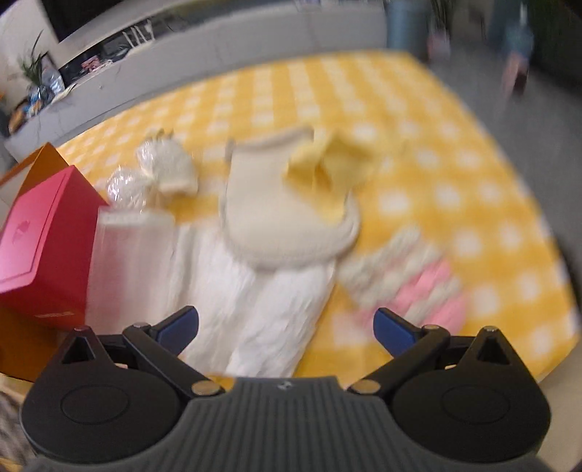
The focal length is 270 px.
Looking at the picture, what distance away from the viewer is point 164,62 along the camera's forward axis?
1.204 meters

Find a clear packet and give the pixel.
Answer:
(131, 261)

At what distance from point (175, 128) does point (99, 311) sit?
11.41 inches

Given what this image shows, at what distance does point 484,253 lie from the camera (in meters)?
0.200

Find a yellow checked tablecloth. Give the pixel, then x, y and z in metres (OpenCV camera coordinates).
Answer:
[455, 174], at (0.183, -0.076, 0.247)

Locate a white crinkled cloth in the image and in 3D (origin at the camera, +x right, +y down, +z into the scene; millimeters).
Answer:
[255, 312], at (-24, 52, 203)

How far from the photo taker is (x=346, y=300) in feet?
0.666

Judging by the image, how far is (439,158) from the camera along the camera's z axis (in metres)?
0.261

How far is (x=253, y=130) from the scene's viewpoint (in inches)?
12.70

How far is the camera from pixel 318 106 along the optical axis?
1.089 feet

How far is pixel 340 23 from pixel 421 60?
0.492 metres

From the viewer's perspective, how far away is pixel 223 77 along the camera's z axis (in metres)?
0.427

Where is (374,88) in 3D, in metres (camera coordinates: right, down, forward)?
(0.132, -0.234, 0.345)

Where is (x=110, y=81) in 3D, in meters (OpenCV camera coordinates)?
(-1.088, -1.009, 1.197)

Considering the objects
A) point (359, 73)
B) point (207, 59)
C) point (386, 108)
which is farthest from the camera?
point (207, 59)

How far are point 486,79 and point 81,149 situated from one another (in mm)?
1946

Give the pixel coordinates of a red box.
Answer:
(44,236)

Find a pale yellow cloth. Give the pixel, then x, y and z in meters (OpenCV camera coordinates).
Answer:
(327, 167), at (0.036, -0.067, 0.227)

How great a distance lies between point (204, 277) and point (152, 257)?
0.158 feet

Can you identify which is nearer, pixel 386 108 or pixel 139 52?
pixel 386 108

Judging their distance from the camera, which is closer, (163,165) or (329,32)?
(163,165)

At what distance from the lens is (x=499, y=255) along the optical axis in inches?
7.75
